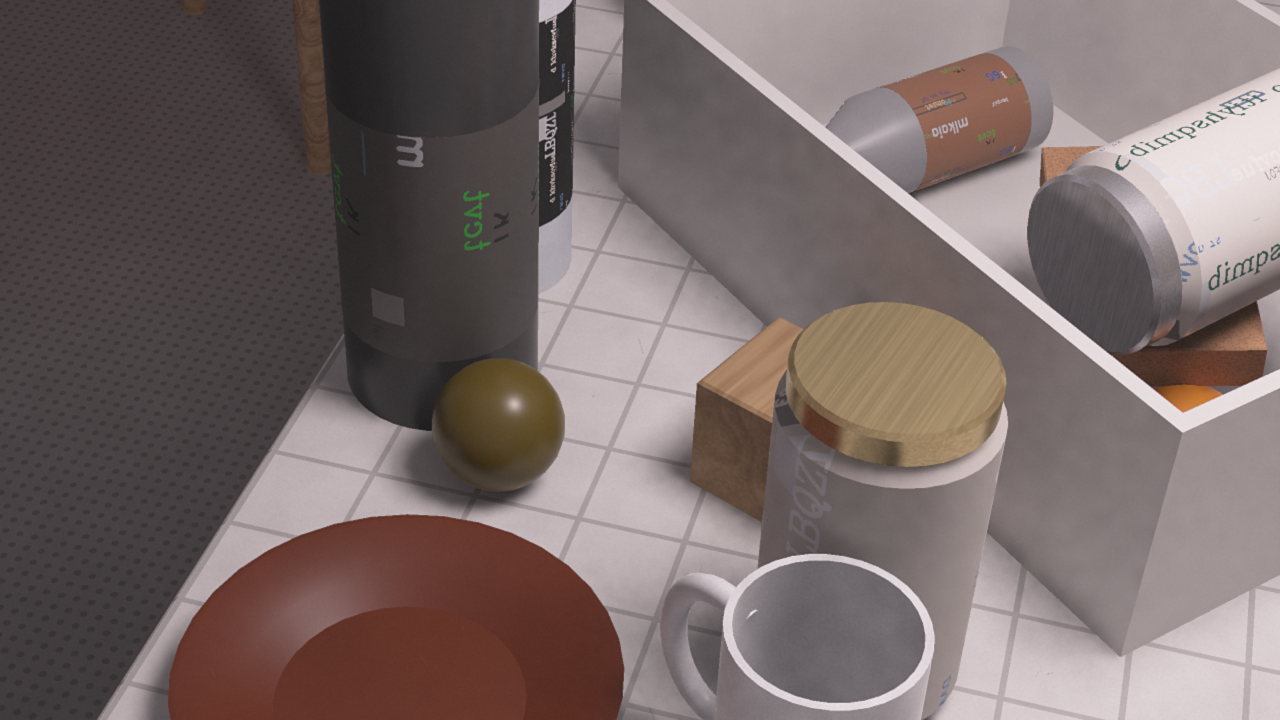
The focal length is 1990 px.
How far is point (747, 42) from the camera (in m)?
1.022
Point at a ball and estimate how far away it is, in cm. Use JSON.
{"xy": [498, 424], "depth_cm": 82.2}
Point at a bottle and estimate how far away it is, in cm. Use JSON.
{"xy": [949, 118], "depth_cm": 100.9}
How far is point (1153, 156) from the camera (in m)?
0.783
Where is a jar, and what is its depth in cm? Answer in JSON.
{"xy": [1166, 223], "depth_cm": 77.0}
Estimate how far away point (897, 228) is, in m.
0.834
